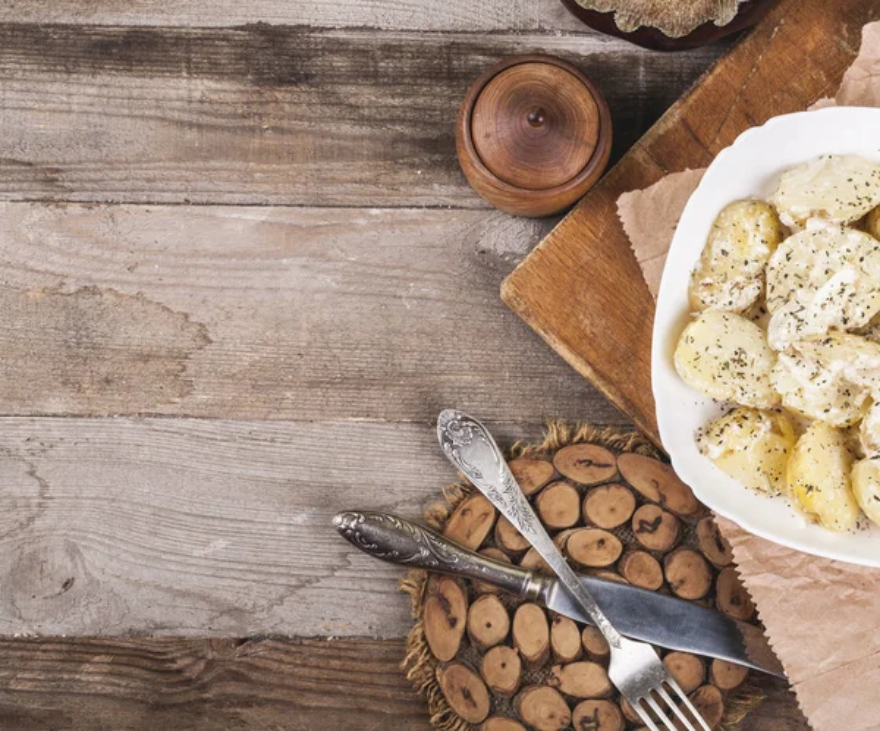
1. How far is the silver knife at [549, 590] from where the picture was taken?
around 64.7 centimeters
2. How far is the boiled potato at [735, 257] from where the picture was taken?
around 60.2 centimeters
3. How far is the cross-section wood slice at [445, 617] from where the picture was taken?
around 66.0 centimeters
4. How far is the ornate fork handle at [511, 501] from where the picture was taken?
around 65.5 centimeters
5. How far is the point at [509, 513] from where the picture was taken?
around 65.5 centimeters
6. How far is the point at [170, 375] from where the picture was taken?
around 68.4 centimeters
